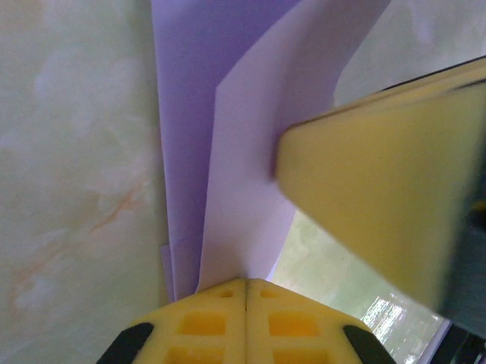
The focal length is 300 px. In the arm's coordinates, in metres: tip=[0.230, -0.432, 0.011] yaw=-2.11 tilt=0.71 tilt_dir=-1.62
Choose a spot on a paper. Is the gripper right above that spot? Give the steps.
Paper: pixel (251, 114)
Spot straight below the gripper: (246, 275)
Offset right in the picture ≈ -0.004 m
Offset up in the picture ≈ 0.050 m
Picture right, in the arm's axes = (cos(yaw), sin(yaw)) = (cos(-2.11), sin(-2.11)) = (-0.513, -0.858)
Picture up, in the arm's axes = (-sin(yaw), cos(yaw)) = (0.858, -0.513)
Move = offset right × picture right + offset up × picture up = -0.004 × (-0.513, -0.858) + 0.050 × (0.858, -0.513) = (0.045, -0.022) m
Target = tip + move = (0.230, -0.432) + (0.045, -0.022) = (0.275, -0.454) m
Length of the move = √(0.045² + (-0.022)²) = 0.050 m
Lined up (within 0.02 m)? 0.050 ≥ 0.02, so no
